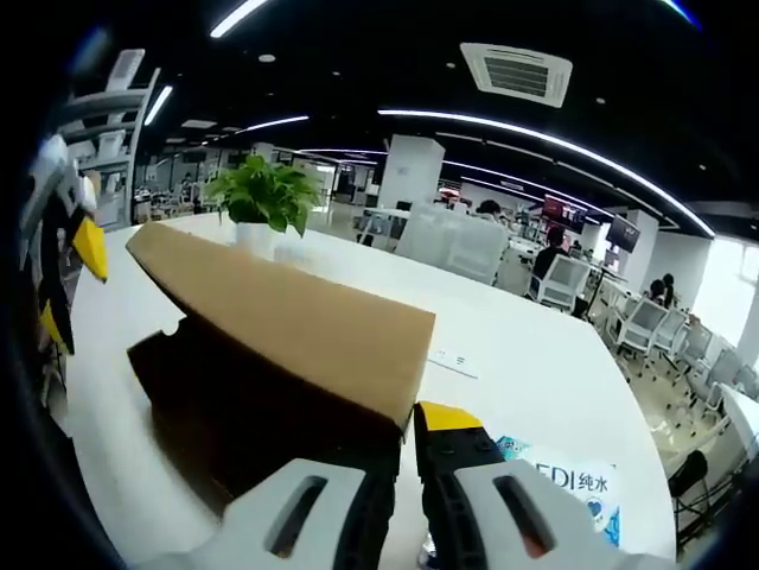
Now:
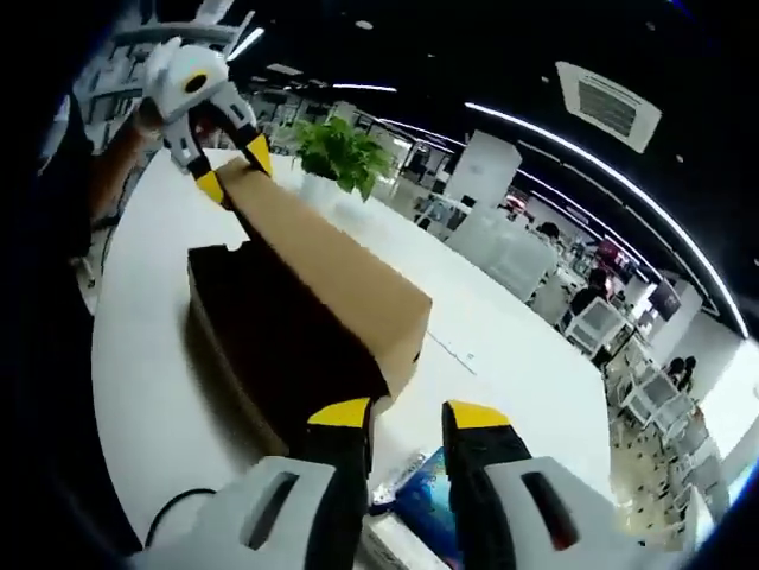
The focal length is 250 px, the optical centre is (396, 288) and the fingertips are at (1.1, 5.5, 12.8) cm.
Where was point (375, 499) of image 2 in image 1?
[421, 559]
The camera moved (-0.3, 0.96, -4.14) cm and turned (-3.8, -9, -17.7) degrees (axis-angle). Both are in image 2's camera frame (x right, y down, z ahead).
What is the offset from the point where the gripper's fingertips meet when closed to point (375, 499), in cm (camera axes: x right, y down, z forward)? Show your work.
Match in image 1: (421, 559)
Lens distortion: too large to triangulate
Depth ≈ 19.1 cm
Right of the camera ≈ -2.3 cm
Down from the camera ≈ 21.9 cm
From the fingertips = (right, down, depth) − fingertips = (-2.3, 21.9, 19.1) − (1.1, 5.5, 12.8) = (-3.4, 16.4, 6.3) cm
Is that point where the fingertips would close? no
